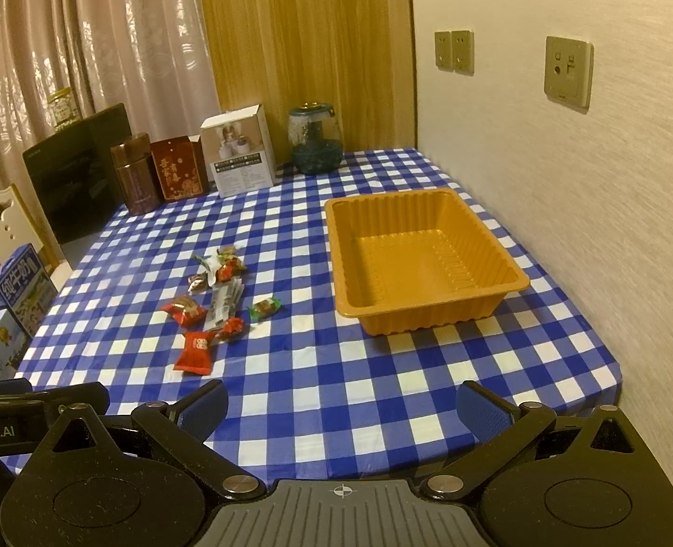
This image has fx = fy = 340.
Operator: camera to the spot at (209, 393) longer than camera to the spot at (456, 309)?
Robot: No.
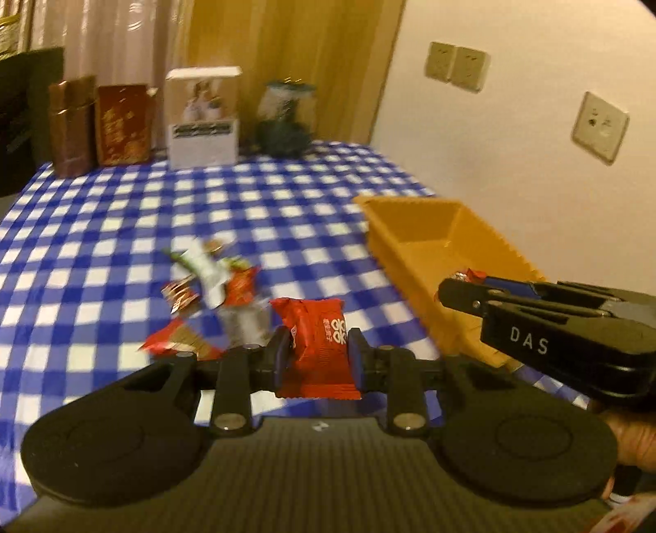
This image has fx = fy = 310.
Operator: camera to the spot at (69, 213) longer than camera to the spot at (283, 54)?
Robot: No.
